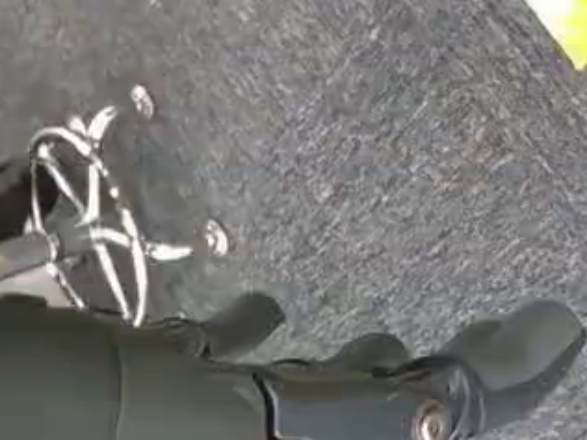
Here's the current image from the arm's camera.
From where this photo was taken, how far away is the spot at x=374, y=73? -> Maybe 786 millimeters.
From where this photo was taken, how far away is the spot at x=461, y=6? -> Maybe 689 millimeters.
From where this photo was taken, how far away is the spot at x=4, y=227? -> Maybe 1208 millimeters.
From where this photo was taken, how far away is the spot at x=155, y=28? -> Maybe 1027 millimeters.
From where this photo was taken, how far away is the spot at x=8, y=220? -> Maybe 1209 millimeters.
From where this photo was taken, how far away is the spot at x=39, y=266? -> Maybe 1146 millimeters.
